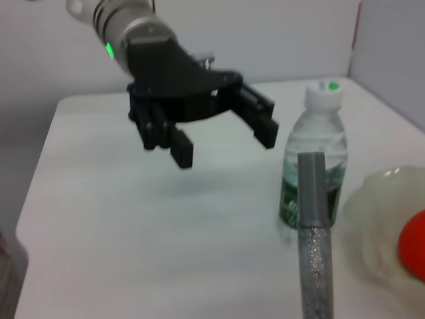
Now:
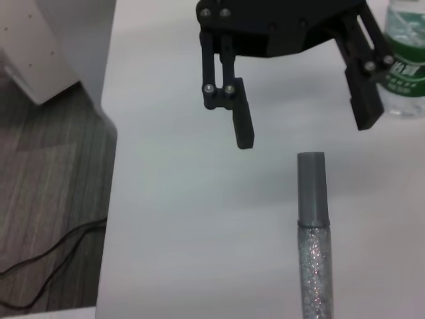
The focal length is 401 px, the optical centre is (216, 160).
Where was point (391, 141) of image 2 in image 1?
[293, 273]
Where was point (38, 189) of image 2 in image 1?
out of view
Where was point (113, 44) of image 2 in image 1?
[36, 175]
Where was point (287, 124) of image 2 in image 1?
[201, 256]
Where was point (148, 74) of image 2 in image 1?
[69, 205]
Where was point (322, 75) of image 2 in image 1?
[233, 213]
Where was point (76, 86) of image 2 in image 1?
out of view
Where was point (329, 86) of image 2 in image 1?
[239, 223]
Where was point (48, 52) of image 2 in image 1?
out of view
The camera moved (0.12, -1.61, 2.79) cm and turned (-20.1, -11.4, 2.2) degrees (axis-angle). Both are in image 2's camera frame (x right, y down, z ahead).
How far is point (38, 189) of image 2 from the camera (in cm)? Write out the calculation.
Same point in image 1: out of view, so can't triangulate
Estimated depth ≈ 140.8 cm
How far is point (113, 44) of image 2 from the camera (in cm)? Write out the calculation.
Same point in image 1: (36, 175)
Lens distortion: small
With the camera's turn undone = (36, 175) rotated by (20.1, 11.4, -2.2) degrees = (118, 39)
Shift in x = 118 − 113 = 5 px, too small to triangulate
Estimated depth ≈ 53.2 cm
